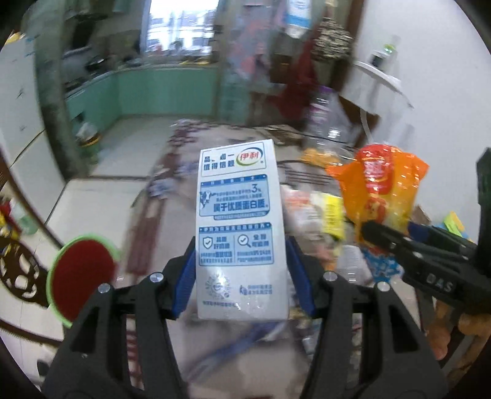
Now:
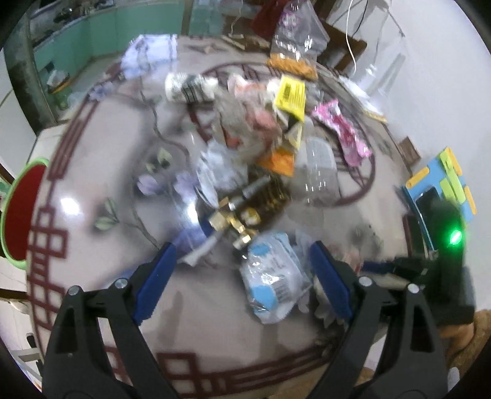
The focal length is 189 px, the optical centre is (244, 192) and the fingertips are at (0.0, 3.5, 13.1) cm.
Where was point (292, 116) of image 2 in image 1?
[336, 237]
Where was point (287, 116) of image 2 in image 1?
[332, 237]
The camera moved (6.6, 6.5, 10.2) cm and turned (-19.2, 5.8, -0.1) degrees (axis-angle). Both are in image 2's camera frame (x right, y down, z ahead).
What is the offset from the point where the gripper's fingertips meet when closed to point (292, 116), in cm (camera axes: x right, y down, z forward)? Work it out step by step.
Match in image 1: (336, 237)
Lens distortion: too large to triangulate
Estimated depth ~ 20.7 cm
Right of the camera ~ 5.7 cm
Down from the camera ~ -9.0 cm
Offset = (right, down, depth) - fingertips = (5.7, -9.0, 20.7) - (0.0, 3.5, 13.1) = (5.7, -12.5, 7.6) cm
Between the fingers? no
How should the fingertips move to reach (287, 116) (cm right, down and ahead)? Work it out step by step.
Match in image 1: (332, 237)
Lens distortion: too large to triangulate
Estimated depth ~ 20.6 cm
Right of the camera ~ 5.1 cm
Down from the camera ~ -8.9 cm
Offset = (right, down, depth) - fingertips = (5.1, -8.9, 20.6) - (0.0, 3.5, 13.1) = (5.1, -12.4, 7.5) cm
Between the fingers? no
